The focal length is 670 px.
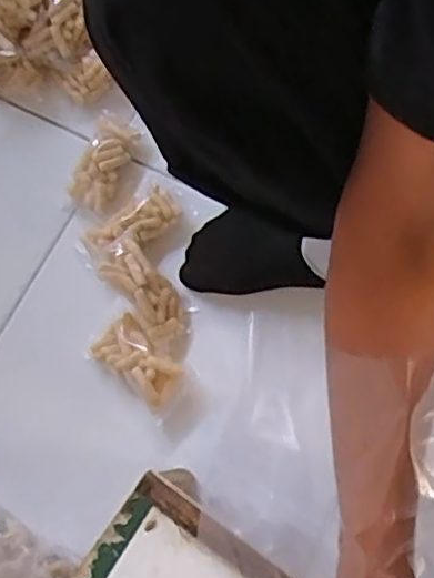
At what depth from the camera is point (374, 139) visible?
0.315 metres

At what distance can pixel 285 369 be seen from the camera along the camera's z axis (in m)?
0.684

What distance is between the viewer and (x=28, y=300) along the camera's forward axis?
0.778 meters

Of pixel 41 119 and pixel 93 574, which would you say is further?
pixel 41 119

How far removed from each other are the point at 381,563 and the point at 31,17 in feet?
2.158

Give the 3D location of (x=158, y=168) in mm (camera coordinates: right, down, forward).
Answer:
(-66, -139, 765)

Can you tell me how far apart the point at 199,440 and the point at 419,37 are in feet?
1.617

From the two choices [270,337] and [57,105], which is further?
[57,105]

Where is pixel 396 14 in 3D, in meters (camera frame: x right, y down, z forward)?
(0.079, -0.120, 0.279)

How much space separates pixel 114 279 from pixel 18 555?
0.266 metres

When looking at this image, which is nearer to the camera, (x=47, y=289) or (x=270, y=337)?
(x=270, y=337)

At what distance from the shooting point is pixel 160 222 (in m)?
0.729

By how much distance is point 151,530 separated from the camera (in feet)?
1.738

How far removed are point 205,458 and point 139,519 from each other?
15.2cm

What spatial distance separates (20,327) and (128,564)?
1.122ft

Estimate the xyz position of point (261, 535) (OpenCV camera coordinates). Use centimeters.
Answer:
(4.5, 23.6, 66.5)

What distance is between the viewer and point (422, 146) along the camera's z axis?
302 millimetres

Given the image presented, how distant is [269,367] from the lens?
68.5 cm

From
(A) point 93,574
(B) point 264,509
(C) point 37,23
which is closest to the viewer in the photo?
(A) point 93,574

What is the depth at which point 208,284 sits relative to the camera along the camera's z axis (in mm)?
720

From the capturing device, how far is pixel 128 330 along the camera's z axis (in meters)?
0.713

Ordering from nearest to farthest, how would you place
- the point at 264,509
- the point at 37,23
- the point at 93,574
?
the point at 93,574, the point at 264,509, the point at 37,23

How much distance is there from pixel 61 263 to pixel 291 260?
265 mm
